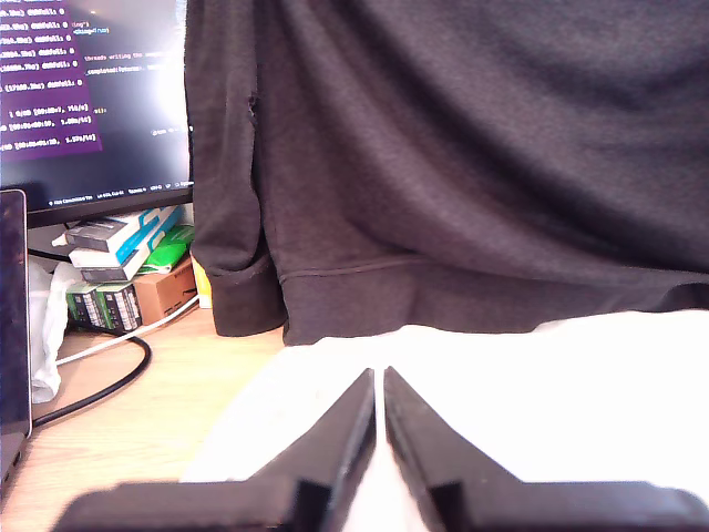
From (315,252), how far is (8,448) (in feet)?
0.859

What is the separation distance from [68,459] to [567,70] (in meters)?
0.453

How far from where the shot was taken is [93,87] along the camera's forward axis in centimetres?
45.8

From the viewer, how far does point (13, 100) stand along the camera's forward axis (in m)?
0.433

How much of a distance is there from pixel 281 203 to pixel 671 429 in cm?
31.2

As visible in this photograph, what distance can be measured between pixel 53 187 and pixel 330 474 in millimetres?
489

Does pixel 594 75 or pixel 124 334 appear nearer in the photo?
pixel 594 75

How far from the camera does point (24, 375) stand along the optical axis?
370 millimetres

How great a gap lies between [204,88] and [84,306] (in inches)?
11.12

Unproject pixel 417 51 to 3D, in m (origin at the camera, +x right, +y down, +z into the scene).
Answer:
(0.041, -0.147, 0.348)

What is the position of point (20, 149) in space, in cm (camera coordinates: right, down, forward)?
(-29.9, -10.2, 44.6)

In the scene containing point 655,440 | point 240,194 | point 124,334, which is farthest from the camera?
point 124,334

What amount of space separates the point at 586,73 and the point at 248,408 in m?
0.350

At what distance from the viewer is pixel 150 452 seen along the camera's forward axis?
35.2 centimetres

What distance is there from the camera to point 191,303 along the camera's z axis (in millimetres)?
566

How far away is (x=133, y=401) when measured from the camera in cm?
41.6

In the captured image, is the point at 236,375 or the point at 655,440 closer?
the point at 655,440

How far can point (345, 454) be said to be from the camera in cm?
8.7

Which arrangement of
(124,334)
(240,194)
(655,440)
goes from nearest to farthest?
(655,440)
(240,194)
(124,334)

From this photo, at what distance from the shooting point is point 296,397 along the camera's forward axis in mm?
386

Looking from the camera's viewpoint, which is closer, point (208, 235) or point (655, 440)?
point (655, 440)

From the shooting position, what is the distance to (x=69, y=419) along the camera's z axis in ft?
1.326

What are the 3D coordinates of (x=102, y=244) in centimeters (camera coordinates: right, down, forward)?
(-24.9, -1.9, 49.0)
